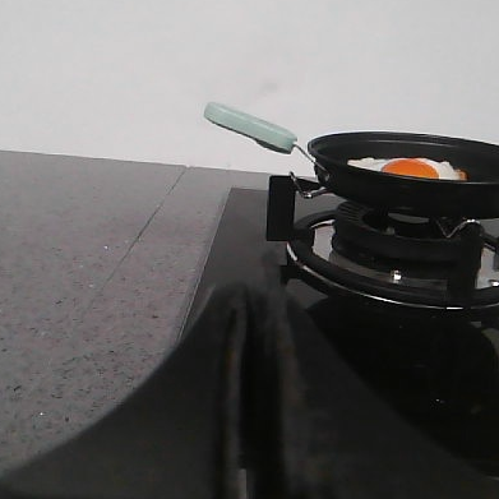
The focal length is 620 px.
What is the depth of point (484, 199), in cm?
37.1
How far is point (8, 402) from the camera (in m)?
0.282
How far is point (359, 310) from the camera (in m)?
0.388
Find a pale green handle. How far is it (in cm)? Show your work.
Pixel: (248, 126)
Opposite edges: (204, 109), (295, 146)
Size in pixels = √((295 − 204)² + (146 − 109)²) = 98 px
Physical size ≈ 6.5 cm
Depth = focal length × physical size / size in pixels = 620 × 6.5 / 98 = 41.1 cm
